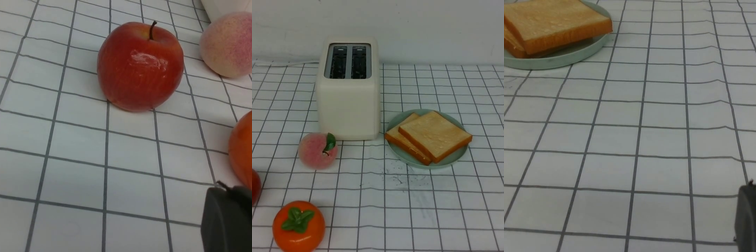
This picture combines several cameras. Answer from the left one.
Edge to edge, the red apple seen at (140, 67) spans 7 centimetres.
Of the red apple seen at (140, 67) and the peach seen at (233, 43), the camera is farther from the peach.
